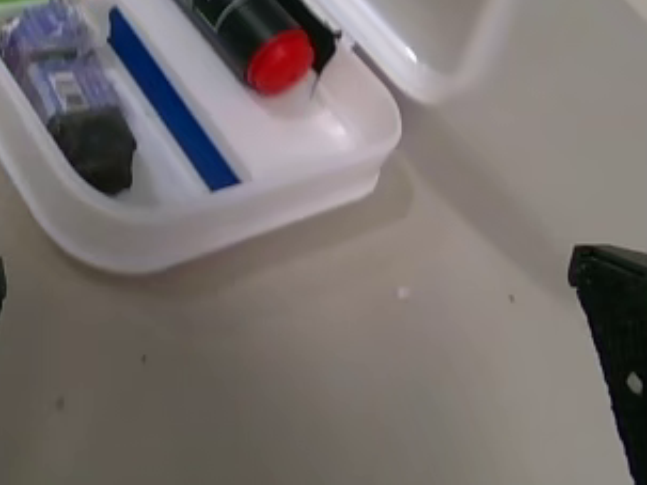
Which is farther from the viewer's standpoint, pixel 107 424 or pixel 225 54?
pixel 225 54

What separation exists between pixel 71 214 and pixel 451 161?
108mm

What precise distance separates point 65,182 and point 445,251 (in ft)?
0.308

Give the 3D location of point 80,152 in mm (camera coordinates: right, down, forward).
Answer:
(-48, -18, 161)

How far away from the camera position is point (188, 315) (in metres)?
0.162

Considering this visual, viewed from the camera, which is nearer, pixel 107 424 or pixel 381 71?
pixel 107 424

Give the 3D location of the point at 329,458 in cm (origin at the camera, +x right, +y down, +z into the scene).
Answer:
(0.1, 3.9, 15.5)

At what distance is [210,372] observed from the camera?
155mm

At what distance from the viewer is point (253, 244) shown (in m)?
0.180

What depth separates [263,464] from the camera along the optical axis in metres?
0.148

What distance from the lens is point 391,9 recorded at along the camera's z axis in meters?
0.210

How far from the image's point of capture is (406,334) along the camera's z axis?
0.181 meters

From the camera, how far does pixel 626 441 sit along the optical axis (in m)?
0.097

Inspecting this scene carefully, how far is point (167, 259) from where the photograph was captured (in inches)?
6.50

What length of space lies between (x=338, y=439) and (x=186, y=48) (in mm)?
107

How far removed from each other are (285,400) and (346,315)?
2.7 cm

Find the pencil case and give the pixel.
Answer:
(191, 189)
